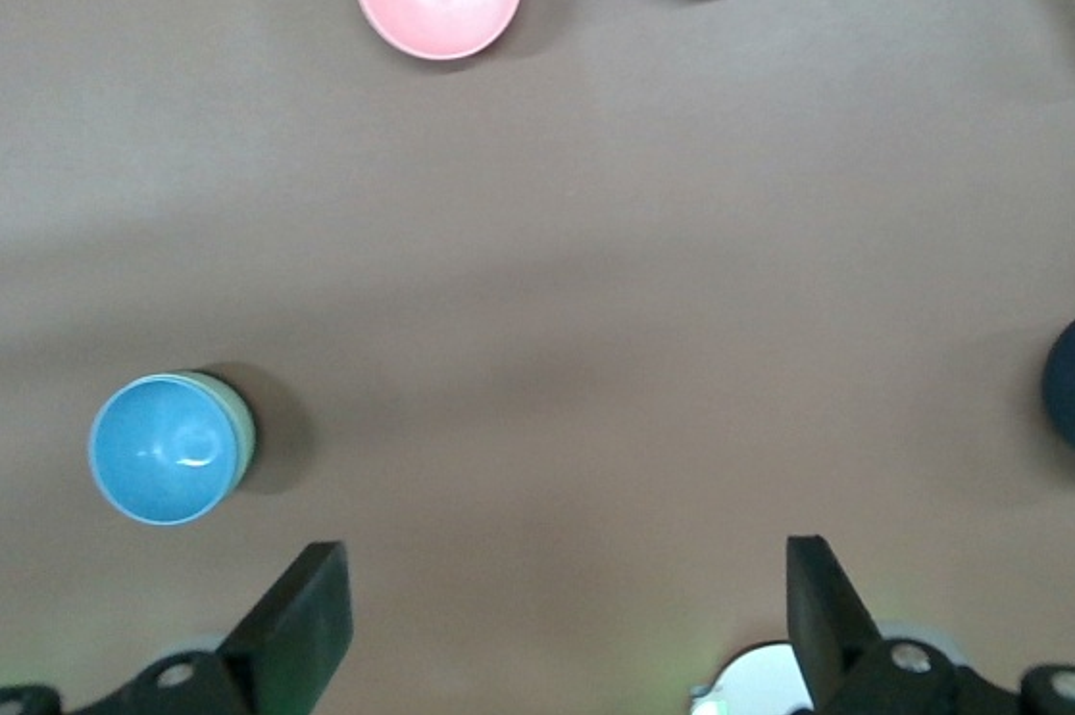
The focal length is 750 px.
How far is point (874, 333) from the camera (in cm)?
67.6
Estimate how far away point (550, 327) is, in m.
0.699
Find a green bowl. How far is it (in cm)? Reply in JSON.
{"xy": [241, 423], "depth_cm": 70.4}
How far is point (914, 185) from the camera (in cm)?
64.7
